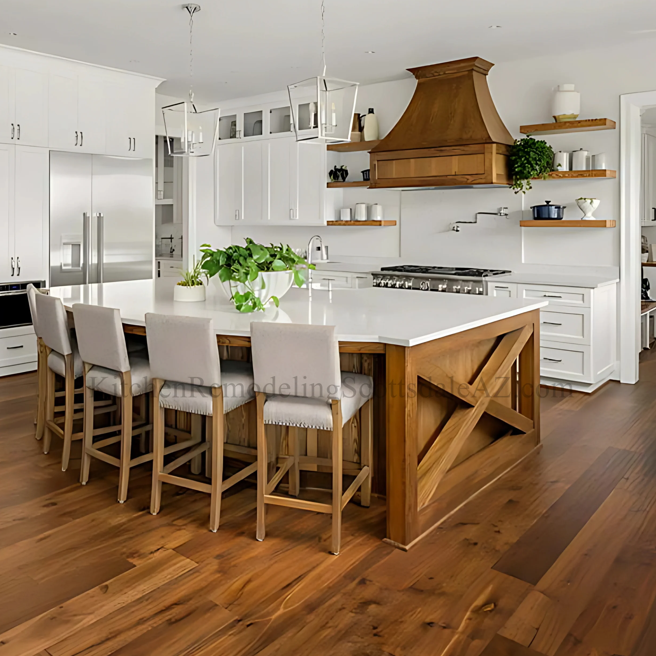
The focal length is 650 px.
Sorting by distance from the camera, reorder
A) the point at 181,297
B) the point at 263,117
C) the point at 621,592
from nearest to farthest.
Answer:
the point at 621,592 < the point at 181,297 < the point at 263,117

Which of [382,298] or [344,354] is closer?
[344,354]

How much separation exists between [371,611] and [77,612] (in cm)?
97

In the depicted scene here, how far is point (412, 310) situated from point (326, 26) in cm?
257

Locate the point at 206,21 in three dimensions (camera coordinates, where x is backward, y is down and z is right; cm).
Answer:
(-457, -217, -86)

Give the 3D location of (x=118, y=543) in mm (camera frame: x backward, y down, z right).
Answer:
(-2614, 868, -844)

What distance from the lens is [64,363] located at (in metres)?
3.47

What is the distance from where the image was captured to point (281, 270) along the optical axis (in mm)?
3255

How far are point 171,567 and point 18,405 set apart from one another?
2.74m

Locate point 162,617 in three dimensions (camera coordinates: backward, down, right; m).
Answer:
(-2.11, 0.94, -0.54)

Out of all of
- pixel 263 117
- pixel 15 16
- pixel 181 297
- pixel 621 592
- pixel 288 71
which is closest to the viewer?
pixel 621 592

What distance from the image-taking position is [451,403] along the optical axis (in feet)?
10.5

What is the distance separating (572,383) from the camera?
201 inches

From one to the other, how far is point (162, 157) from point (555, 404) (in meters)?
6.16

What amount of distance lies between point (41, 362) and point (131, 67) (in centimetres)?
331

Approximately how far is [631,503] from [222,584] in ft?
6.25

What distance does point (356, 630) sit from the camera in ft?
6.71

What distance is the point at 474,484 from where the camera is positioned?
311 centimetres

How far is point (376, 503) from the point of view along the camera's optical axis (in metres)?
3.01

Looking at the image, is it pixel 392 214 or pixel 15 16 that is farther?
pixel 392 214

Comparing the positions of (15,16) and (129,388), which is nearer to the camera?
(129,388)

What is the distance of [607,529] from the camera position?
274 cm

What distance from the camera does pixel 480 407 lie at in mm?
3132
